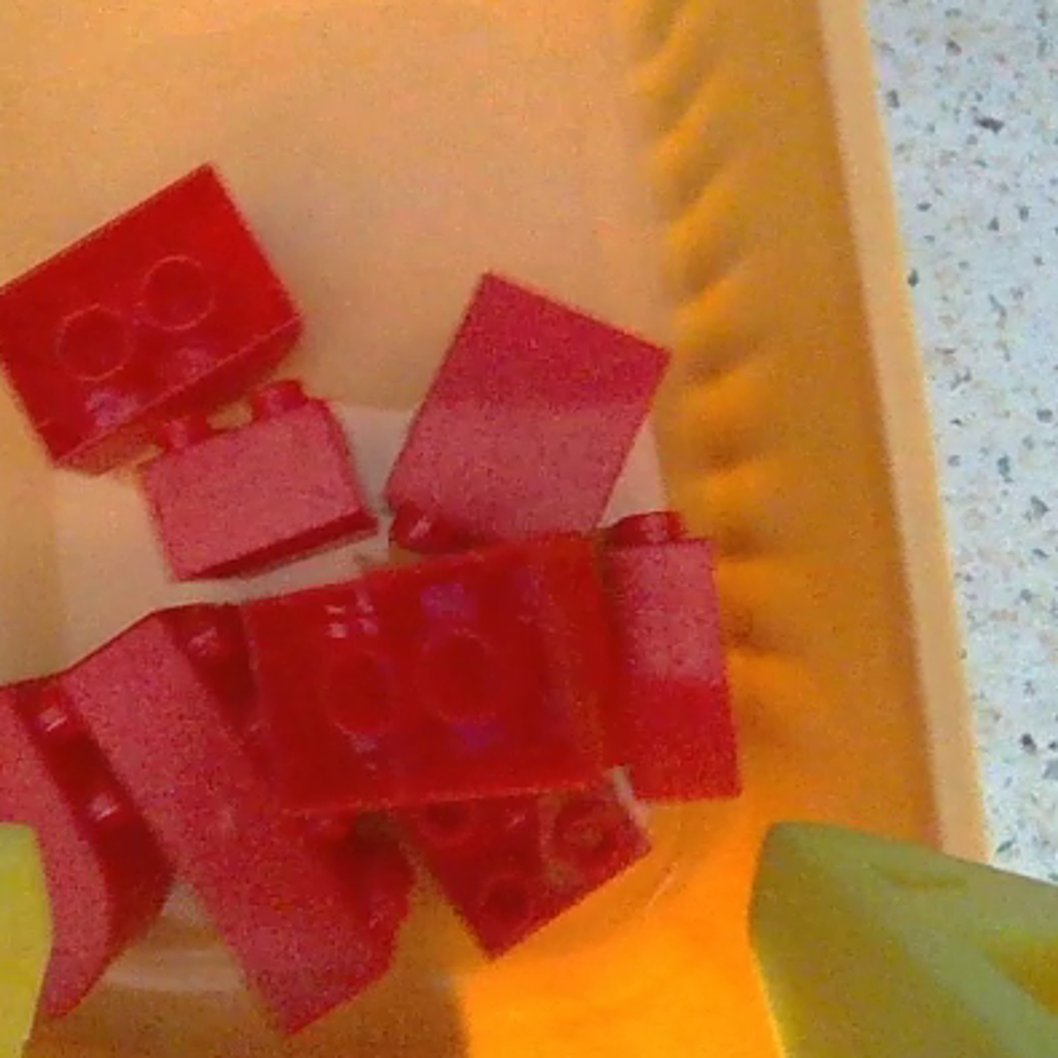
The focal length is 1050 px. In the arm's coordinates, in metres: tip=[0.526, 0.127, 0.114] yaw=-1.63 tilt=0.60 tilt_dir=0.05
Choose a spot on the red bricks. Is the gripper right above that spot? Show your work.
Red bricks: at (419, 692)
Spot straight below the gripper: (424, 790)
Offset right in the picture ≈ -0.001 m
Offset up in the picture ≈ 0.014 m
Picture right, in the arm's axes = (cos(yaw), sin(yaw)) = (cos(-1.63), sin(-1.63)) = (-0.059, -0.998)
Picture up, in the arm's axes = (-sin(yaw), cos(yaw)) = (0.998, -0.059)
Move = offset right · picture right + offset up · picture up = -0.001 · (-0.059, -0.998) + 0.014 · (0.998, -0.059) = (0.014, 0.000) m
Goal = tip + move = (0.526, 0.127) + (0.014, 0.000) = (0.540, 0.127) m
Length of the move = √(0.014² + 0.000²) = 0.014 m
Lined up (within 0.02 m)? 0.014 < 0.02, so yes
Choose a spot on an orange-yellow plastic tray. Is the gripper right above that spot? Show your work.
Orange-yellow plastic tray: at (861, 317)
Spot straight below the gripper: (424, 790)
Offset right in the picture ≈ 0.055 m
Offset up in the picture ≈ 0.059 m
Picture right, in the arm's axes = (cos(yaw), sin(yaw)) = (cos(-1.63), sin(-1.63)) = (-0.059, -0.998)
Picture up, in the arm's axes = (-sin(yaw), cos(yaw)) = (0.998, -0.059)
Move = offset right · picture right + offset up · picture up = 0.055 · (-0.059, -0.998) + 0.059 · (0.998, -0.059) = (0.056, -0.058) m
Goal = tip + move = (0.526, 0.127) + (0.056, -0.058) = (0.582, 0.069) m
Length of the move = √(0.056² + (-0.058)²) = 0.081 m
Lined up (within 0.02 m)? 0.081 ≥ 0.02, so no
